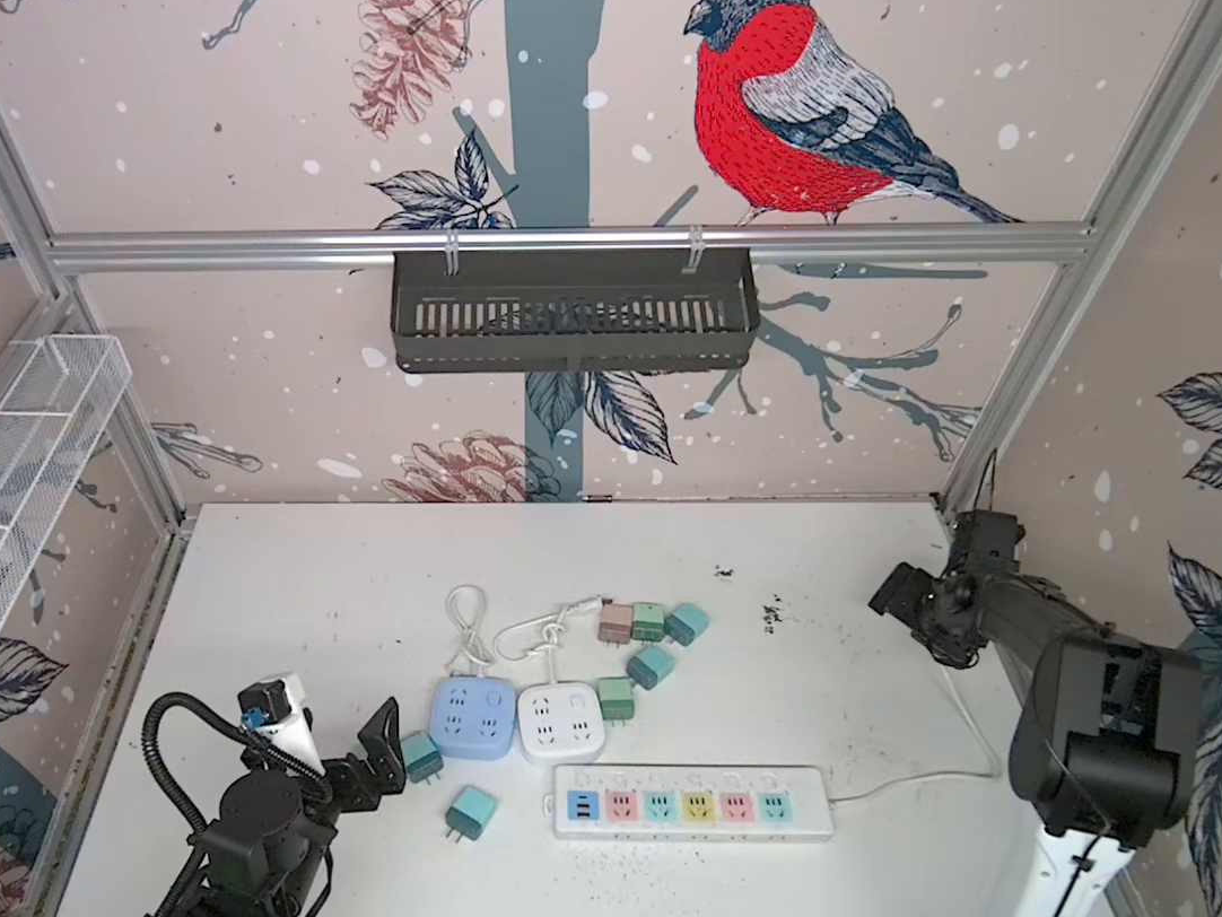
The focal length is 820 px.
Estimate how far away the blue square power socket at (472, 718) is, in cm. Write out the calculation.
Physical size ≈ 10.7 cm
Endpoints: (472, 674), (472, 763)
Apparent size = 763 - 674 = 89 px
Depth = focal length * physical size / apparent size = 820 * 10.7 / 89 = 98.6 cm
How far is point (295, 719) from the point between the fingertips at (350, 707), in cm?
11.2
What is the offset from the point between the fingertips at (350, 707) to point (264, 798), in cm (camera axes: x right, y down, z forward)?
-2.2, 3.5, -19.7
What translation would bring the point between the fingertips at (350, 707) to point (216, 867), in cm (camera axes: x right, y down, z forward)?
-5.3, 8.1, -20.7
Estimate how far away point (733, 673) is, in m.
1.039
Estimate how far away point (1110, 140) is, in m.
0.874
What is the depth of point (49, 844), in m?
0.961
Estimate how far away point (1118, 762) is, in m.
0.557
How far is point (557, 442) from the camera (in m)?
1.205
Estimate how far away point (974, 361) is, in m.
1.087
